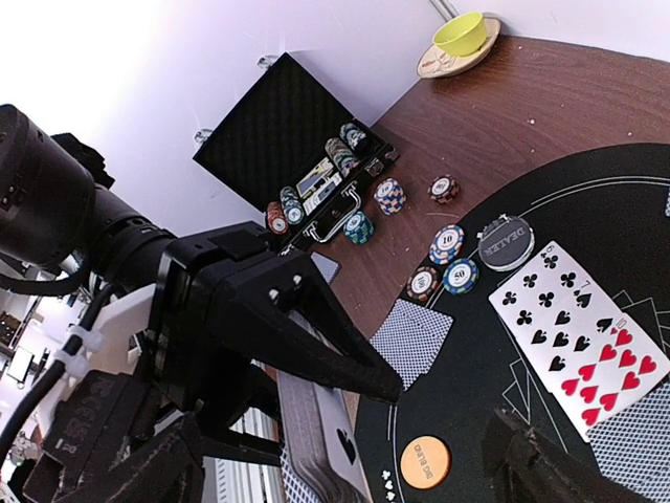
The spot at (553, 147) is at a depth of 35 centimetres.
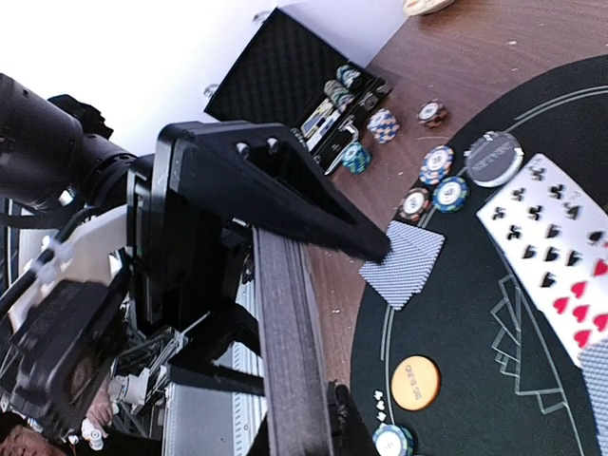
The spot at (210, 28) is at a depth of 61 centimetres.
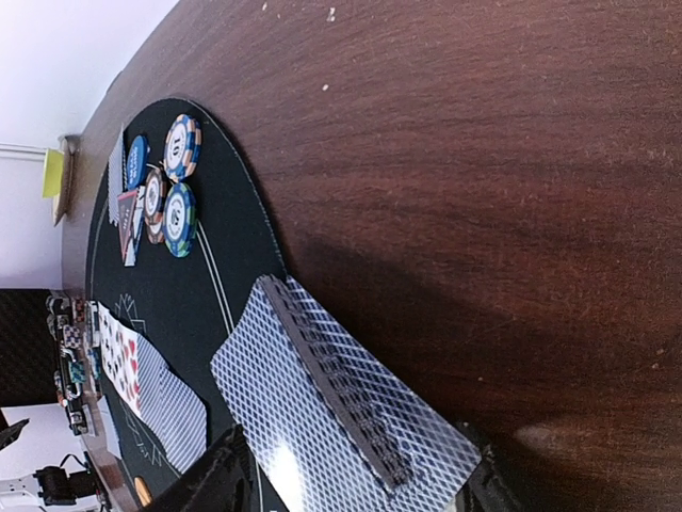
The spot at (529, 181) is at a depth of 8 centimetres.
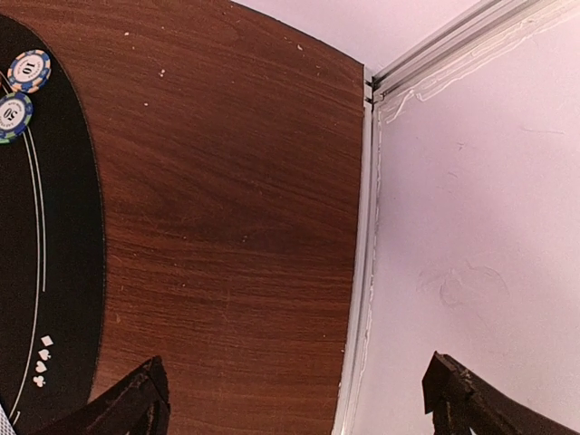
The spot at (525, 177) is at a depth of 21 centimetres.
